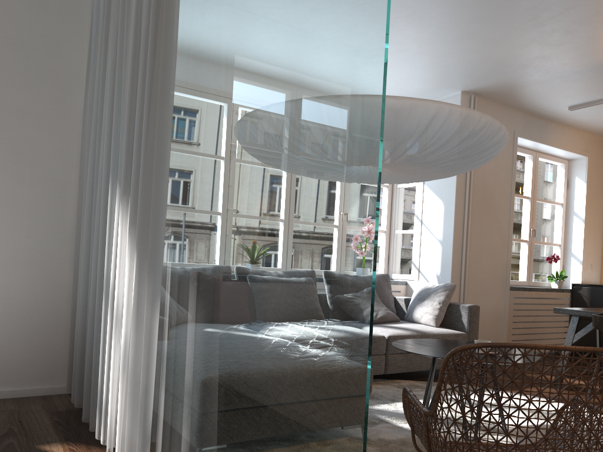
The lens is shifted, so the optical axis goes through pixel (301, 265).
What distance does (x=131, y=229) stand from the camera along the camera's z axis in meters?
2.11

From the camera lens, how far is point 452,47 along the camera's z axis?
14.1 feet

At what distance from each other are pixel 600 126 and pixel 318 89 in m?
6.28

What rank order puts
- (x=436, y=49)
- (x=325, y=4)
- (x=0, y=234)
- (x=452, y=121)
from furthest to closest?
(x=436, y=49) > (x=0, y=234) > (x=452, y=121) > (x=325, y=4)

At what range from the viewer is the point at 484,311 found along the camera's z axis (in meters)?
5.60

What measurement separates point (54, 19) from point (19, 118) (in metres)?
0.68

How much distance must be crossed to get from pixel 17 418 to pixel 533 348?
2.63m

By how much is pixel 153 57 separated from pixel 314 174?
3.85 ft

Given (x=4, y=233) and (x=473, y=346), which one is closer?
(x=473, y=346)

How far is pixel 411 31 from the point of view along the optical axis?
4.06m

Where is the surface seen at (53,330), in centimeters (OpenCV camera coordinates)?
(-159, 42, 334)

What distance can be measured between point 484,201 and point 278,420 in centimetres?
483

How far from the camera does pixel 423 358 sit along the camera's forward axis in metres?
4.31

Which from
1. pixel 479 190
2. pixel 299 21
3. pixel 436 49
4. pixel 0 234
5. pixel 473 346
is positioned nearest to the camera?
pixel 299 21

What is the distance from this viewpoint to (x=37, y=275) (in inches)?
129

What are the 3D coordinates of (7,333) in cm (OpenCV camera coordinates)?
(-180, 42, 320)

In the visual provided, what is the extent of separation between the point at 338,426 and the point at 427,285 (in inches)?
159

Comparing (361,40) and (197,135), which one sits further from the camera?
(197,135)

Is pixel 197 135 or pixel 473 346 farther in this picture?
pixel 197 135

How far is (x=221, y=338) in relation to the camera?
162cm

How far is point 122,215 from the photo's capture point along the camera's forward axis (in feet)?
7.42

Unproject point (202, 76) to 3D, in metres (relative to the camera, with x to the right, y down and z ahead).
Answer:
(-0.35, -0.68, 1.86)

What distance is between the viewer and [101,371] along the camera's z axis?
243 centimetres
